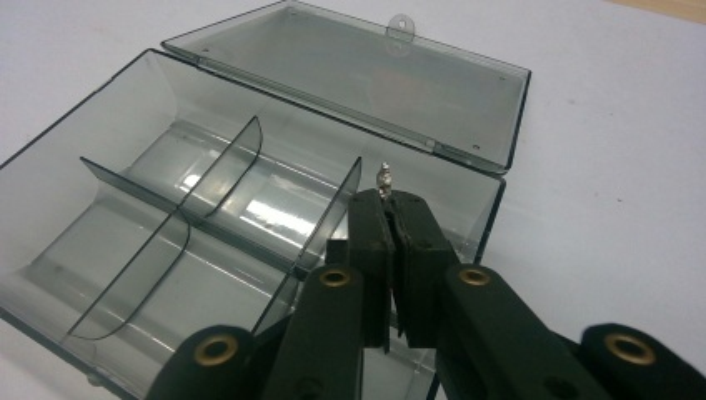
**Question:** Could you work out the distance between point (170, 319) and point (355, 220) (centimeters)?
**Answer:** ~11 cm

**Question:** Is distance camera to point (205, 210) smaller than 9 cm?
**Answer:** no

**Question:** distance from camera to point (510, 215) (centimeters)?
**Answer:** The camera is 19 cm from point (510, 215).

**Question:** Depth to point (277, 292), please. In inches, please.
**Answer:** Looks like 6 in.

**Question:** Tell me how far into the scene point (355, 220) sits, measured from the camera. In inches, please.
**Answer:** It's 4 in away.

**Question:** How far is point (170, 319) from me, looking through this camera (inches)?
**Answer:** 6 in, roughly.

